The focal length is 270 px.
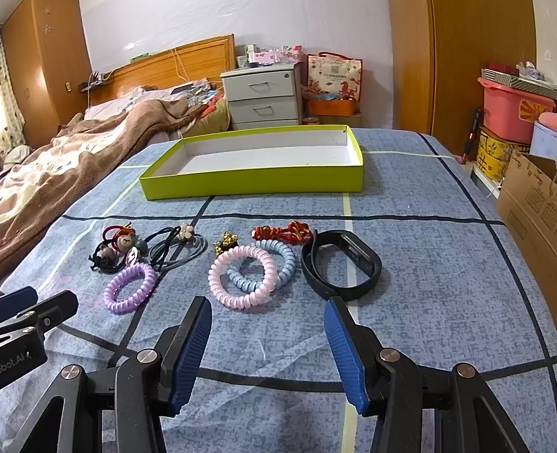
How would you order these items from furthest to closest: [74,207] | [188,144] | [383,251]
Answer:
[188,144] → [74,207] → [383,251]

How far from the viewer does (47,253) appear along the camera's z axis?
252mm

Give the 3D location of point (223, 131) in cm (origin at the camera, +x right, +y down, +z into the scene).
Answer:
(-29.2, -51.5, 137.8)

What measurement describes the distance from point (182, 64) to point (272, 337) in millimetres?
1995

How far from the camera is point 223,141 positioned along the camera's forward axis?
0.419 m

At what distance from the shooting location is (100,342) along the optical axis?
6.05 inches

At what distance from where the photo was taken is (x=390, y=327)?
0.507 ft

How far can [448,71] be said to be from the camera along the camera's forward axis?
0.767 meters

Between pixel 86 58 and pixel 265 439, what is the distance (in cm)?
286.0

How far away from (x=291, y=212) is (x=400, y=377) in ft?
0.701

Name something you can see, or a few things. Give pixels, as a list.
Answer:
- pale blue coil band (288, 261)
- pink coil band (244, 277)

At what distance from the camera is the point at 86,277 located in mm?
220

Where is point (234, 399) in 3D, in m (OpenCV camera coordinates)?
(-0.023, 0.095, 0.126)

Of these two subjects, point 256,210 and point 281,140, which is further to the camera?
point 281,140

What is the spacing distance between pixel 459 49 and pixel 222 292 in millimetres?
1156

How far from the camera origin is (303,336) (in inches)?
6.22

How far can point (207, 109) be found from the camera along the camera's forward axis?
1.308 m

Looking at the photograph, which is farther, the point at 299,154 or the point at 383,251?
the point at 299,154
